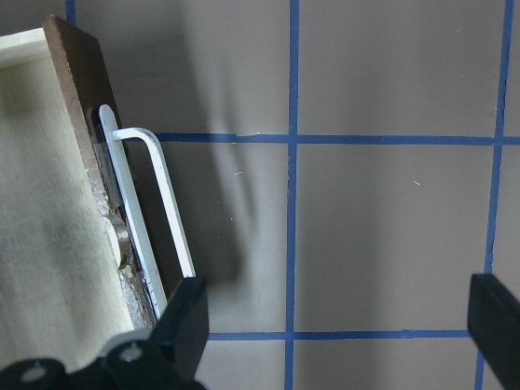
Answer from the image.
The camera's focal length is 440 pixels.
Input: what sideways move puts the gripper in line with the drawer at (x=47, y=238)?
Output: Left by 9.6 in.
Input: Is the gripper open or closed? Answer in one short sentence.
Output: The gripper is open.
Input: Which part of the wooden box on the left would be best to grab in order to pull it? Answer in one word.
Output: Handle
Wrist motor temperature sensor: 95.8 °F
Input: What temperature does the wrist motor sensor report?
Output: 95.8 °F
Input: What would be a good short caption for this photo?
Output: Wooden box beside a blue grid
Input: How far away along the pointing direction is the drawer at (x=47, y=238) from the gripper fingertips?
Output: Approx. 8.3 in.
